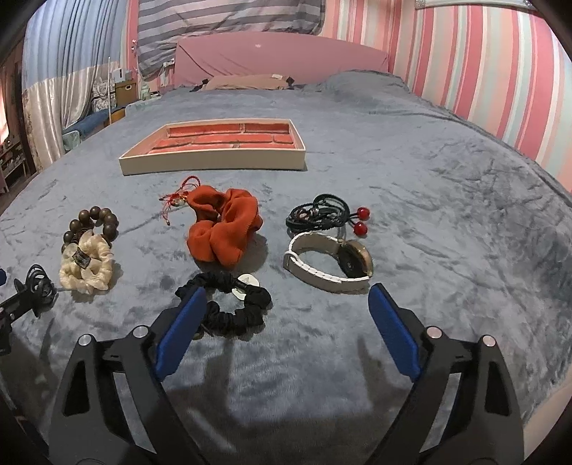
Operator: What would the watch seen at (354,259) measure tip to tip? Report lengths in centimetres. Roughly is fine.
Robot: 8 cm
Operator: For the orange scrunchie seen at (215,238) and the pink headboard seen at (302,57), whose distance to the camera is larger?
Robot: the pink headboard
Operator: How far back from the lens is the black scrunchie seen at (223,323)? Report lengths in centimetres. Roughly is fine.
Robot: 14 cm
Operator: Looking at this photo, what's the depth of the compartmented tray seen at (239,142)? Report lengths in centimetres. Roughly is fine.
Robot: 44 cm
